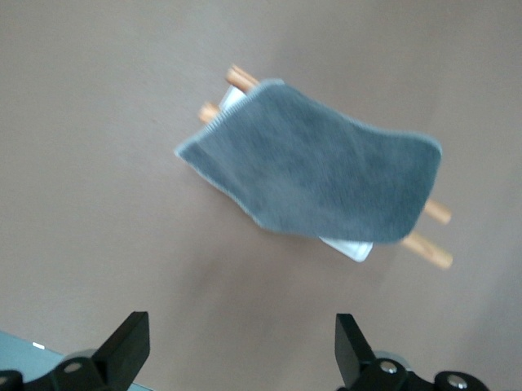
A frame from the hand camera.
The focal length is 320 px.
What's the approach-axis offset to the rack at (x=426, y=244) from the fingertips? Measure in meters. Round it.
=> 0.11 meters
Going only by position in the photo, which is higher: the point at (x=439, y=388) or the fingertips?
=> the fingertips
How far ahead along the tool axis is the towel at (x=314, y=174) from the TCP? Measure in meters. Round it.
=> 0.09 meters
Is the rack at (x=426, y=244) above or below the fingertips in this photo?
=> above
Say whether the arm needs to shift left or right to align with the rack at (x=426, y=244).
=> right
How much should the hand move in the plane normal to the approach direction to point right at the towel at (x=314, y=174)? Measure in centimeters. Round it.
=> right by 5 centimeters and up by 7 centimeters
